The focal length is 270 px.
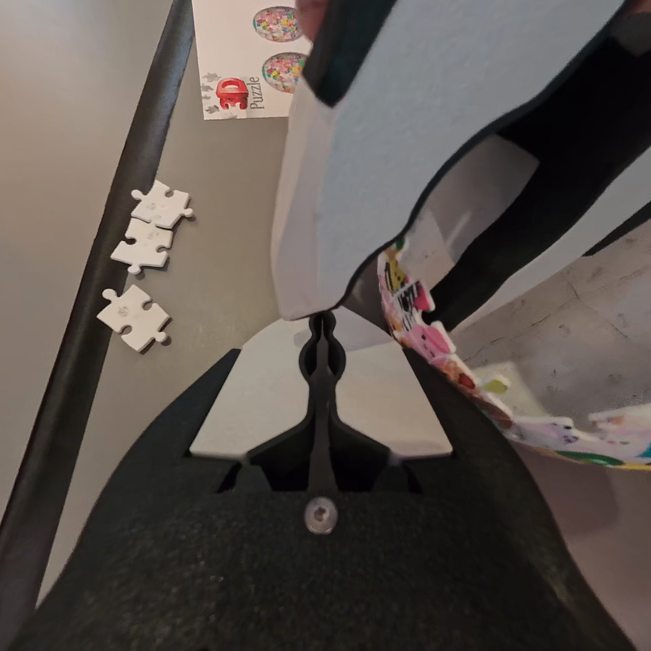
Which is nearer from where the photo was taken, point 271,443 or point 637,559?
point 271,443

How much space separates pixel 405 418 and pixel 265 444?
3.6cm

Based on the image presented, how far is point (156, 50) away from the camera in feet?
0.686

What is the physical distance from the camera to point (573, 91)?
6.0 cm

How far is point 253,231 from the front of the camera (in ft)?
0.565

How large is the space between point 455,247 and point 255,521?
93mm

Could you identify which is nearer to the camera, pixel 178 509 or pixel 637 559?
pixel 178 509

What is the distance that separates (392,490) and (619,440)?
0.183 feet

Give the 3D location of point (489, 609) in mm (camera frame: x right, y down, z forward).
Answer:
(23, 41, 39)

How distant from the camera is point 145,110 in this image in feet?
0.627

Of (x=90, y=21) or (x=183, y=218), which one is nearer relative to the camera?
(x=183, y=218)

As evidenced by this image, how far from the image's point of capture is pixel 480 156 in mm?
80

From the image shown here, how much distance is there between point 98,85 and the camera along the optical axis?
0.193 metres

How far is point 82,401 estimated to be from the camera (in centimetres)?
13.5

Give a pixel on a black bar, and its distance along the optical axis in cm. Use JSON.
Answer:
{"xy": [105, 264], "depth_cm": 15.6}

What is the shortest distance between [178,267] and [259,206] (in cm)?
6.4

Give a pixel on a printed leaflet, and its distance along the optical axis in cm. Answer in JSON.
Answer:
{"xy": [243, 53], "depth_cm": 21.8}

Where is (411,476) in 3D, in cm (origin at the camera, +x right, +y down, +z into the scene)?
(1.9, 3.3, 5.9)

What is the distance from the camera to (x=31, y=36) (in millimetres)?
200
